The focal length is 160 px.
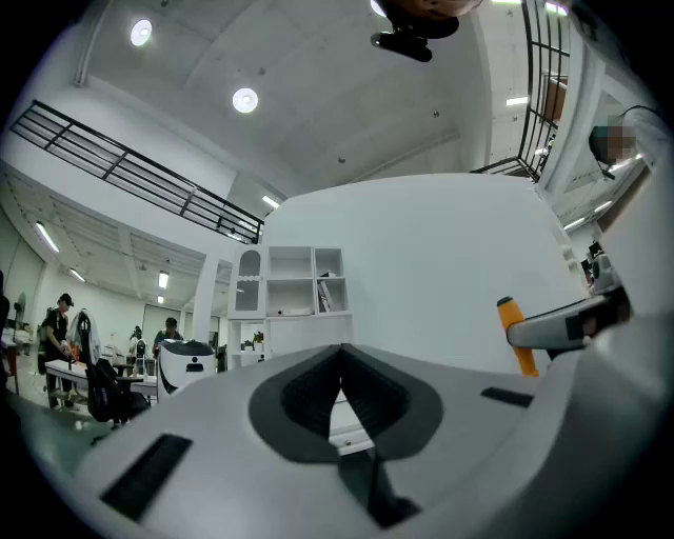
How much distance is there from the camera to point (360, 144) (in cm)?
409.0

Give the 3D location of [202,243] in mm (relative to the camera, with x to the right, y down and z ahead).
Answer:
(-2094, -389, 1985)

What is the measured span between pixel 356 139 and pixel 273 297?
4.958m

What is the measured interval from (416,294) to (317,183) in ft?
17.297

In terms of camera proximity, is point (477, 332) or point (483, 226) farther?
point (483, 226)

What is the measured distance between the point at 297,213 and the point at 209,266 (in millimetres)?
1678

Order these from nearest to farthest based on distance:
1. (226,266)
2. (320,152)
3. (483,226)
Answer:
1. (483,226)
2. (226,266)
3. (320,152)

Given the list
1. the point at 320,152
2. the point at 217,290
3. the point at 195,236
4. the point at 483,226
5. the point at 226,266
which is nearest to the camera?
the point at 483,226

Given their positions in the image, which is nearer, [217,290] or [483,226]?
[483,226]

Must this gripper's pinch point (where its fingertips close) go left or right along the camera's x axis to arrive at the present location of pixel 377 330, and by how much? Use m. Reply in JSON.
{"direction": "right", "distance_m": 0.347}

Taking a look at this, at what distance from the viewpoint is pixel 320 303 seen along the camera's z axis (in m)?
1.302

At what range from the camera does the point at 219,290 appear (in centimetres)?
349.9

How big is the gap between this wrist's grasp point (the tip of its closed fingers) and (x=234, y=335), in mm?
1341

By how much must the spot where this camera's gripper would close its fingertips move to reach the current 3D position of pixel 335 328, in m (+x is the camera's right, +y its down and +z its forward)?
(-0.045, 0.581, 1.498)

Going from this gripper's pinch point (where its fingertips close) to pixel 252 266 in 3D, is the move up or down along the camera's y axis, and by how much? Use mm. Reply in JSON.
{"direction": "up", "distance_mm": 71}

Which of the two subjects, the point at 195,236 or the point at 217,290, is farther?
the point at 217,290

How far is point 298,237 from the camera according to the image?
238.6cm

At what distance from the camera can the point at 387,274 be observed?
1.494 meters

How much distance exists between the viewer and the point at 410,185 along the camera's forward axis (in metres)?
1.618

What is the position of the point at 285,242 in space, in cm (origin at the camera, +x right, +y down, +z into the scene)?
(-87.8, -43.6, 253.1)

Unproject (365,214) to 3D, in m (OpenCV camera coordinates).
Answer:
(0.324, -0.659, 1.832)

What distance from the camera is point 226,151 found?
262.9 cm

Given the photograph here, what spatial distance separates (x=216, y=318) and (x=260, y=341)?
5885 mm

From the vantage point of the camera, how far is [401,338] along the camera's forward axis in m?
1.257

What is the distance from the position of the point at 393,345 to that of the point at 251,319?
1.191 m

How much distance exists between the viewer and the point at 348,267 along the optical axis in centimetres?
174.9

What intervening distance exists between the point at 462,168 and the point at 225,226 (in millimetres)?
7012
